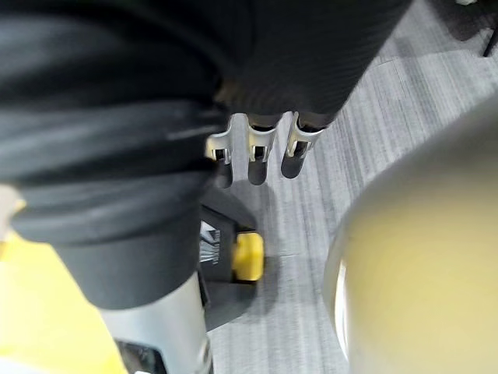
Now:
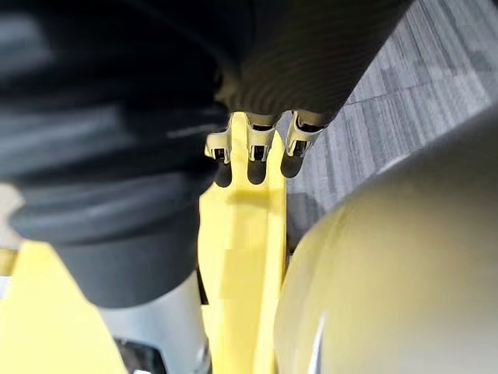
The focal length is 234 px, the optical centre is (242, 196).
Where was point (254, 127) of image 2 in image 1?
on the gripper
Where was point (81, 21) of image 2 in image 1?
on the gripper
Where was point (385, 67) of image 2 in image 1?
hidden
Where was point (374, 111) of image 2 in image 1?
hidden
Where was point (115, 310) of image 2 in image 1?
on the gripper
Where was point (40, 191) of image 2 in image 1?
on the gripper
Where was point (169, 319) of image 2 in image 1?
on the gripper
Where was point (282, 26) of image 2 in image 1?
on the gripper
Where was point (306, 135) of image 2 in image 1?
on the gripper
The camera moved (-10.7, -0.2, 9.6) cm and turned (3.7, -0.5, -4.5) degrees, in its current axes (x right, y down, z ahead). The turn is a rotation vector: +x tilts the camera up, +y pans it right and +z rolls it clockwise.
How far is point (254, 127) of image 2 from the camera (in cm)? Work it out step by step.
Match in image 1: it moves with the camera, so can't triangulate
Depth by eye ≈ 12.2 cm
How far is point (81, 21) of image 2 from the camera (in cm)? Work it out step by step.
Match in image 1: it moves with the camera, so can't triangulate
Depth by eye ≈ 3.2 cm
